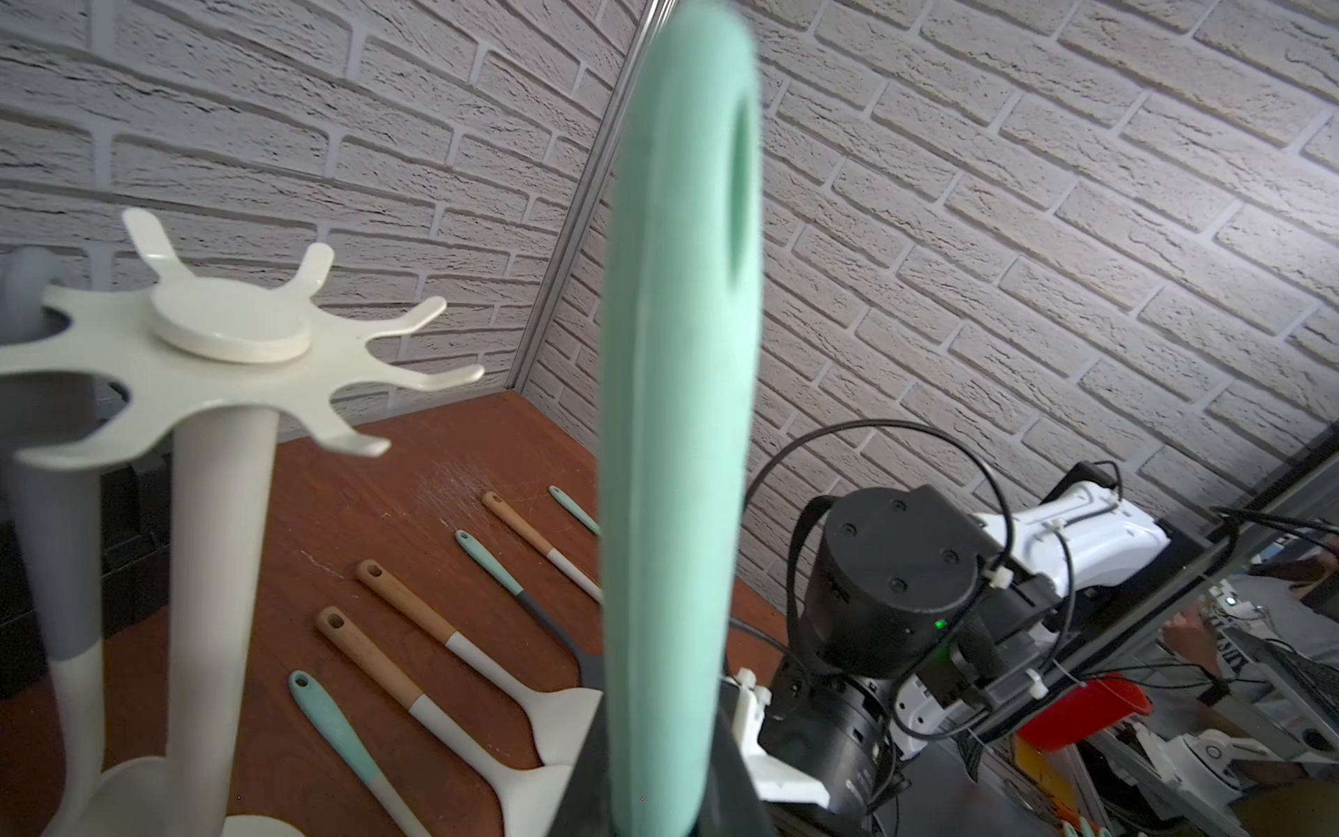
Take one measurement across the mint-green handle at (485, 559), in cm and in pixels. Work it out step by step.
Actual size ≈ 11.3 cm
Edges: (456, 530), (519, 593)
Size in pixels = √((519 − 456)² + (593 − 530)²) = 89 px
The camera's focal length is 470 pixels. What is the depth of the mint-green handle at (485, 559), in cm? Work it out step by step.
Distance from the camera = focal length × actual size ÷ size in pixels = 470 × 11.3 ÷ 89 = 59.7 cm
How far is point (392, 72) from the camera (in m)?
0.484
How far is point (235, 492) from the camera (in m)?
0.117
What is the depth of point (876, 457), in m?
0.737
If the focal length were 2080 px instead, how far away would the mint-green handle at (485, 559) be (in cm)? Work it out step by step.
Distance from the camera = focal length × actual size ÷ size in pixels = 2080 × 11.3 ÷ 89 = 264.1 cm
